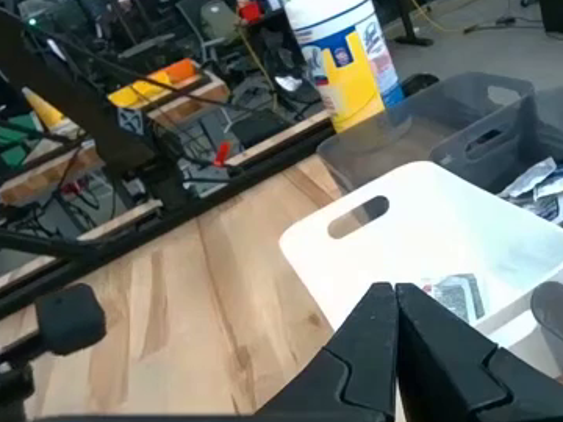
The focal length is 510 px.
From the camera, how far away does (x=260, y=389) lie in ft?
1.275

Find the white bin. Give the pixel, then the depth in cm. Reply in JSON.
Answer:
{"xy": [396, 243], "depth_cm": 42.4}

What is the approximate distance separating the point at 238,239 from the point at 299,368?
0.271 meters

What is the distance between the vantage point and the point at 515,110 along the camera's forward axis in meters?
0.433

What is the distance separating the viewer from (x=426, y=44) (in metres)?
4.415

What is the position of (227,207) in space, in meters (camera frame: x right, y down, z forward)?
(-0.074, -0.005, 0.751)

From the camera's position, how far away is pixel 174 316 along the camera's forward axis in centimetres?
54.4

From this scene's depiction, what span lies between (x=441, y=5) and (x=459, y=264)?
15.973 feet

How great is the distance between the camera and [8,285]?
0.803m

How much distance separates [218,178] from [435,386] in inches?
28.33

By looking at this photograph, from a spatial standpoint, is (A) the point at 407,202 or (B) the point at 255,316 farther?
(B) the point at 255,316

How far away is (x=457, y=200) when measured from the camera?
36.9 centimetres

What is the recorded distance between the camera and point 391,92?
663 millimetres

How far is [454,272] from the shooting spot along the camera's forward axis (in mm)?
394

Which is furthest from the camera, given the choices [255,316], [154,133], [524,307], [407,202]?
[154,133]

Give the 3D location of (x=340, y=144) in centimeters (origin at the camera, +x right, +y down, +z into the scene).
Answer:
(6.5, -7.2, 55.3)

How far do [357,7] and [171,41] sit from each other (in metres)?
3.782

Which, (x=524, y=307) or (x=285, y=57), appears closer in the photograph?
(x=524, y=307)
